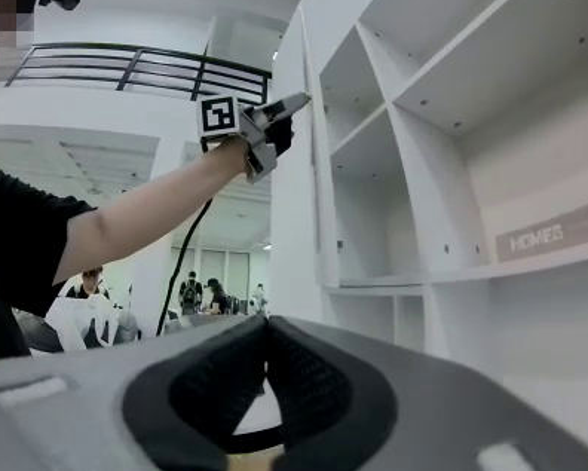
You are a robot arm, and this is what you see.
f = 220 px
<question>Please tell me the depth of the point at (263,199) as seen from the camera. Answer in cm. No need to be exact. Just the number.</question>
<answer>336</answer>
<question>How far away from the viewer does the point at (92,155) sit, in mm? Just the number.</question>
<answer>2013</answer>
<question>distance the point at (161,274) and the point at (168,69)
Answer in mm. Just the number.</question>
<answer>2226</answer>
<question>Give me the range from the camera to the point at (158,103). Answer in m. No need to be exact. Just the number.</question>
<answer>1.54</answer>
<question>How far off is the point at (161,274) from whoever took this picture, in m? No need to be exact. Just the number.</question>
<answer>1.41</answer>
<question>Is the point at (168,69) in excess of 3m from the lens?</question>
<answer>No</answer>
